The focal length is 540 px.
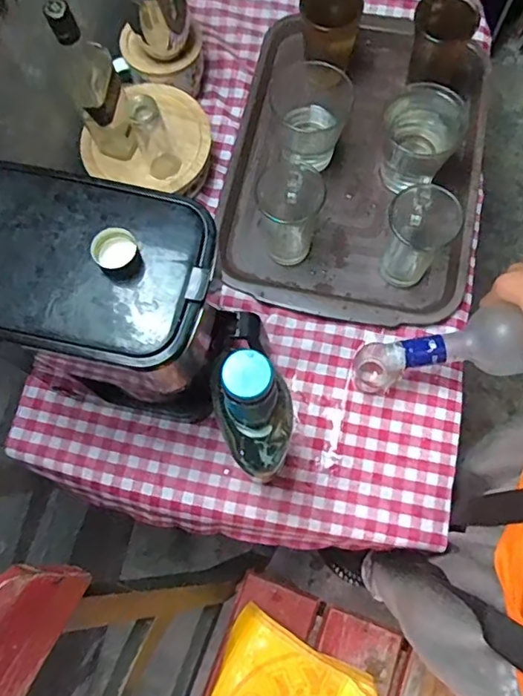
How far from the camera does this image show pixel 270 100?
0.683m

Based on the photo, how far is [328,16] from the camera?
0.648m

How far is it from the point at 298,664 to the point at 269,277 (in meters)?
0.509

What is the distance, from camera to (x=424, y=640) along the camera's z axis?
0.481 m

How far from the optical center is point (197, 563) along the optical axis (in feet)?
3.885

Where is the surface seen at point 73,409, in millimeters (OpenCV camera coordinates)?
(-210, 68, 600)

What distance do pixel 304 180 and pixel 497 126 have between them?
1131mm

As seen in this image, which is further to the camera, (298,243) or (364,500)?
(298,243)

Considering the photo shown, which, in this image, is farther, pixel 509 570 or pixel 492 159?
pixel 492 159

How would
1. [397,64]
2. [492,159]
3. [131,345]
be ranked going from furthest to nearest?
[492,159] > [397,64] > [131,345]

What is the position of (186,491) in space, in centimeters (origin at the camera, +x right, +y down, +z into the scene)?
(-8.0, 15.3, 57.3)

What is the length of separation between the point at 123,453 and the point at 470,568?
36.1cm

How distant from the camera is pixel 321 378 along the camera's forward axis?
0.606 metres

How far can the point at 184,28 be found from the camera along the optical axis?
2.032ft

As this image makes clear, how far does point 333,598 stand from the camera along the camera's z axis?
3.747 ft

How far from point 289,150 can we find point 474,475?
425 mm

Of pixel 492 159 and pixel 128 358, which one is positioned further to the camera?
pixel 492 159

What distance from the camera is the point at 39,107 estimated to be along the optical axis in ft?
1.873

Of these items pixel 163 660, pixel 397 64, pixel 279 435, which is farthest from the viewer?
pixel 163 660

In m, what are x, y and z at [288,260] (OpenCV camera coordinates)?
(0.032, -0.105, 0.644)

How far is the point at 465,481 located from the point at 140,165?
511mm

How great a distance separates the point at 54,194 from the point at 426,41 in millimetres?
452

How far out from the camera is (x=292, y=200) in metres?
0.614
